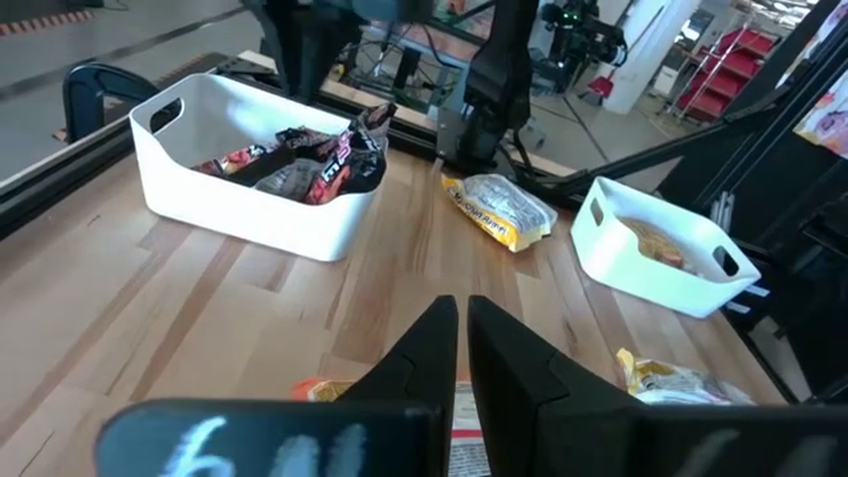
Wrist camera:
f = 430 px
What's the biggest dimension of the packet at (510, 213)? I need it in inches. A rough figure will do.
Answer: 5 inches
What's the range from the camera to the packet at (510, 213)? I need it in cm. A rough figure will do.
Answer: 51 centimeters
